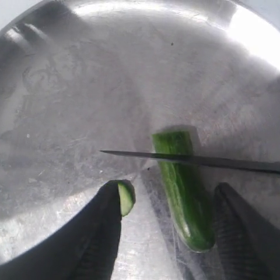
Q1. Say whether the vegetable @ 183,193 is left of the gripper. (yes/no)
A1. No.

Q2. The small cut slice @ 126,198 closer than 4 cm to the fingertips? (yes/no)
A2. No.

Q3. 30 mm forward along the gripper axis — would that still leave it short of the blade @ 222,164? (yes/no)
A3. Yes.

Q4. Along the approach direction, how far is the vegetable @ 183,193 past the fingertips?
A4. 5.0 cm.

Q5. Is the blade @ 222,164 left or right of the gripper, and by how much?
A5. 3.8 cm to the right.

